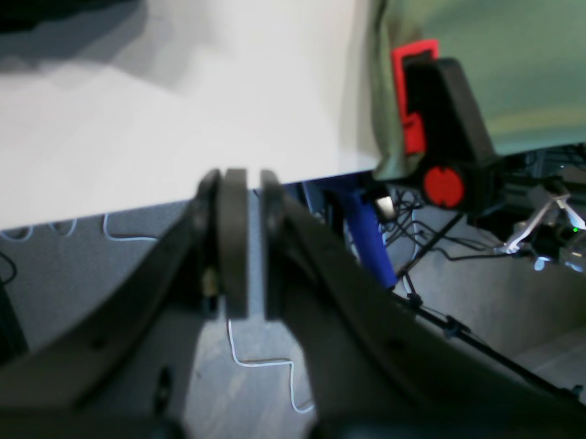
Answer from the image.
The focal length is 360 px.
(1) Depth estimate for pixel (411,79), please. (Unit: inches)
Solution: 7.7
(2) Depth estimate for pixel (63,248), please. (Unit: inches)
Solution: 29.7
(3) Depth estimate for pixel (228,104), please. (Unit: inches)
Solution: 6.3
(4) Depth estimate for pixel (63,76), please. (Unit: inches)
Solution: 5.0
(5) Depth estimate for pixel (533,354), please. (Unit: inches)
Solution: 91.8
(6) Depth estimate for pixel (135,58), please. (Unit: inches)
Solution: 5.4
